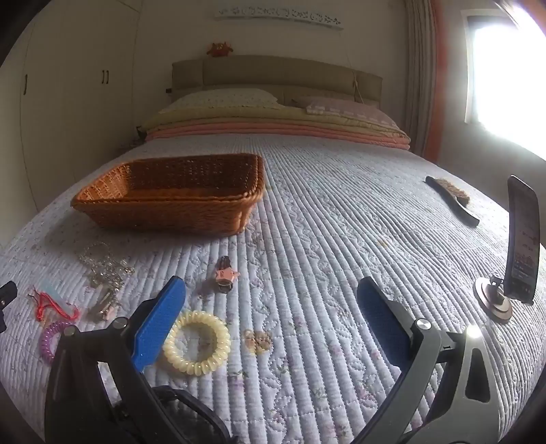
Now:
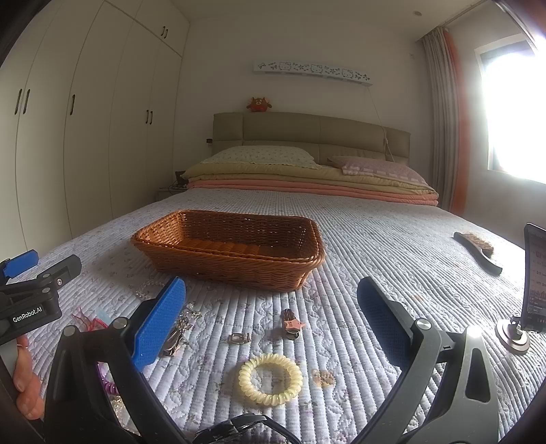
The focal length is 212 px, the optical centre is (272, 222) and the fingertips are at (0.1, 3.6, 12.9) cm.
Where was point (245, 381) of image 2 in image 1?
[168, 345]
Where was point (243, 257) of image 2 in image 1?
[176, 200]
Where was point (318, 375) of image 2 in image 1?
[251, 337]
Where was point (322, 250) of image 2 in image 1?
[261, 185]
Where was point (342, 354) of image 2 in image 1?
[283, 311]
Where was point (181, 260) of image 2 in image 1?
[116, 214]
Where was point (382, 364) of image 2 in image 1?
[333, 326]
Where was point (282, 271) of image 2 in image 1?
[213, 212]
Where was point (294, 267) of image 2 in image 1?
[225, 207]
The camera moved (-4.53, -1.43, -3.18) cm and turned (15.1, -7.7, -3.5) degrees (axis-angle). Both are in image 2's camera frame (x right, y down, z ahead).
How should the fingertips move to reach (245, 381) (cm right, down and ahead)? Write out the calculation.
Match in image 1: (168, 345)
Lens distortion: too large to triangulate
Estimated depth ≈ 13.5 cm
Right of the camera ≈ -2.2 cm
Down from the camera ≈ 12.9 cm
Offset = (right, down, depth) - fingertips = (-2.2, 12.9, 13.5) - (0.1, 3.6, 12.9) = (-2.3, 9.3, 0.6) cm
Between the fingers? no
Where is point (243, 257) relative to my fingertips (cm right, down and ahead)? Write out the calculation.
Match in image 1: (176, 200)
Lens distortion: too large to triangulate
Estimated depth ≈ 24.7 cm
Right of the camera = (x - centre x) × depth / focal length = (243 - 272) × 24.7 / 212 = -3.4 cm
Down from the camera = (y - centre y) × depth / focal length = (257 - 222) × 24.7 / 212 = 4.1 cm
Offset = (right, down, depth) - fingertips = (-3.4, 4.1, 24.7) - (0.1, 3.6, 12.9) = (-3.5, 0.5, 11.8) cm
Between the fingers? no
